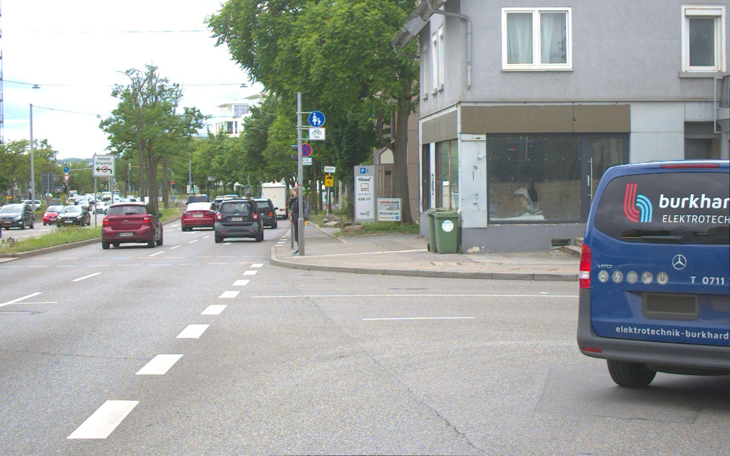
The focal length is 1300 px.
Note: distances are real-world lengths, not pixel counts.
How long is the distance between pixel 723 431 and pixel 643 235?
1572 mm

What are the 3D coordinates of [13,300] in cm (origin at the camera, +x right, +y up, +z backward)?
(-532, -117, -1987)

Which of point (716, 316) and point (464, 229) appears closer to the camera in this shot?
point (716, 316)

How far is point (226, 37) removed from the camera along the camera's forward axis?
50.9m

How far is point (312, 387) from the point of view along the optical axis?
34.9ft

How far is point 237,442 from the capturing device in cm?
818

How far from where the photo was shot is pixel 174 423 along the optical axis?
347 inches

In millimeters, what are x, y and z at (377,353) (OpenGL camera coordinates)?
(153, -1302, -13127)

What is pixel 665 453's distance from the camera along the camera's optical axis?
8.04m

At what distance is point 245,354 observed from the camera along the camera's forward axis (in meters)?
12.9

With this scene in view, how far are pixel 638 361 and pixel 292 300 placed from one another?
10.6m

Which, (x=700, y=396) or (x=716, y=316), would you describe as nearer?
(x=716, y=316)

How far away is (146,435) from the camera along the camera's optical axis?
837 centimetres

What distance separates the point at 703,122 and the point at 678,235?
2289 cm

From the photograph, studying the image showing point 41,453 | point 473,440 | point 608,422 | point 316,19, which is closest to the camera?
point 41,453

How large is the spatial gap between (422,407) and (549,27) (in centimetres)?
2263

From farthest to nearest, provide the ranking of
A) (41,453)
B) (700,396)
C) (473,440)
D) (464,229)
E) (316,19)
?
(316,19) > (464,229) > (700,396) > (473,440) > (41,453)

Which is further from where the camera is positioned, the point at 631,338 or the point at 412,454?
the point at 631,338

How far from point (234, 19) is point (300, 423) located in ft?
139

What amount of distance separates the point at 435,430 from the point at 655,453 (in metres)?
1.45

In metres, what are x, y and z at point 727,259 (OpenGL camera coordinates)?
(2.57, -0.25, -9.17)

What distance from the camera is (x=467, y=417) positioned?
9280mm

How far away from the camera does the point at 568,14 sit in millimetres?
31261
